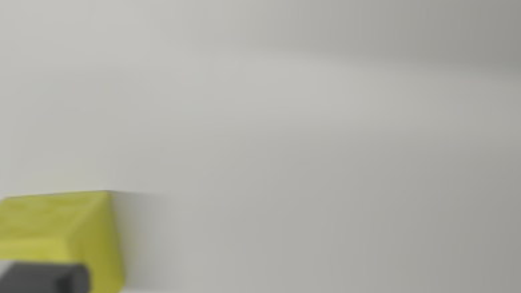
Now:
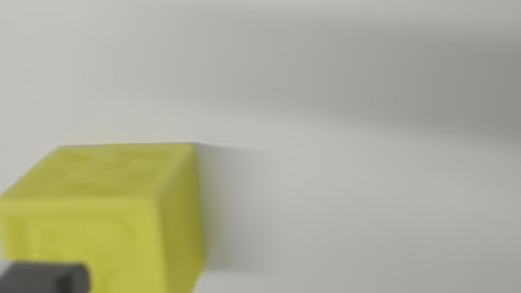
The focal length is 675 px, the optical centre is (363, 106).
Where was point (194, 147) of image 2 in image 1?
[109, 194]
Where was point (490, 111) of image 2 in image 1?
[337, 156]
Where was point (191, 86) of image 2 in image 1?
[104, 147]
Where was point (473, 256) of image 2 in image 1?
[335, 269]
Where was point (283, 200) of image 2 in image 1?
[183, 231]
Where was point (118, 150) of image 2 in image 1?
[49, 199]
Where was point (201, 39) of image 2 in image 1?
[108, 111]
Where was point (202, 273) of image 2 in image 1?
out of view
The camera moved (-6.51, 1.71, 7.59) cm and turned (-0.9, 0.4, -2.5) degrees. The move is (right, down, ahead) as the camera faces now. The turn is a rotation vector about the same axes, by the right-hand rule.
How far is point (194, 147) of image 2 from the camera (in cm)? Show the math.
In image 1: (109, 194)
Lens distortion: small
Corrected for the turn = (109, 194) rotated by (0.9, -0.4, 2.5) degrees = (101, 172)
Shift in x = 101 - 194 = -93 px
Pixels from centre = 101 - 363 = -262 px
Depth = (focal length × move right - pixels from centre × move ahead) / shift = (675 × (-6.51) - (-262) × 7.59) / (-93) = (-4394.25 - (-1988.58)) / (-93) = -2405.67 / (-93) = 25.9 cm
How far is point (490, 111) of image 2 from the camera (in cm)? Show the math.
In image 1: (337, 156)
Lens distortion: small
Corrected for the turn = (337, 156) rotated by (0.9, -0.4, 2.5) degrees = (330, 144)
Shift in x = 330 - 490 = -160 px
Pixels from centre = 330 - 363 = -33 px
Depth = (focal length × move right - pixels from centre × move ahead) / shift = (675 × (-6.51) - (-33) × 7.59) / (-160) = (-4394.25 - (-250.47)) / (-160) = -4143.78 / (-160) = 25.9 cm
